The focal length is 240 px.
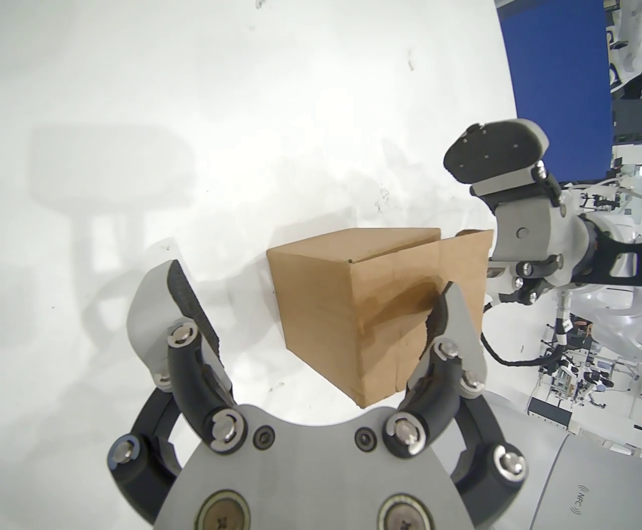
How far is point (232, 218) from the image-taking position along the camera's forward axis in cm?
14.9

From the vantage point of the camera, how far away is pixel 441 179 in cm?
28.1

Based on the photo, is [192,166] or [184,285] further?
[192,166]

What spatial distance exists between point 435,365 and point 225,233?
0.423ft

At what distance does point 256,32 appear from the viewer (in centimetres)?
13.9

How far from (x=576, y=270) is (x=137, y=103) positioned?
31.6 cm

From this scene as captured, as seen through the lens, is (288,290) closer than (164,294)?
No

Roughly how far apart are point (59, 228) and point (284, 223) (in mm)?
118

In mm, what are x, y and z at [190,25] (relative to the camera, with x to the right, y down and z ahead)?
(-66, -133, 119)

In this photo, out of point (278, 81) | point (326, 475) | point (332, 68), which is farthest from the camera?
point (332, 68)

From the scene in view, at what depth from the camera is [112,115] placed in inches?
4.21

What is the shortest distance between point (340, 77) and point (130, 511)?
1.093ft

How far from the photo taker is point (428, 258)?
112 millimetres

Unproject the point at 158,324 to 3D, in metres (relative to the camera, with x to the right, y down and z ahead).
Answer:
(-0.051, 0.018, 0.078)

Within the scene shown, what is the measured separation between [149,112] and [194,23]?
2.24 inches

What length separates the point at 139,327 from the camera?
76mm

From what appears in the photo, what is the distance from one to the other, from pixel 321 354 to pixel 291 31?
0.691ft

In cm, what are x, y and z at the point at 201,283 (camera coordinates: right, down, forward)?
(-6.7, 0.7, 14.4)

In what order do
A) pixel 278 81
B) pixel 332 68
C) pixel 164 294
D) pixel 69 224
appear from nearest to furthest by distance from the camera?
pixel 164 294 → pixel 69 224 → pixel 278 81 → pixel 332 68

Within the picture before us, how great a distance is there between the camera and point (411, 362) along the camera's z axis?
0.133 metres

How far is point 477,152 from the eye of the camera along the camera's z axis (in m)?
0.163

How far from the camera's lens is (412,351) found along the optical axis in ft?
0.429

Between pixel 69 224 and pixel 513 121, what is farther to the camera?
pixel 513 121
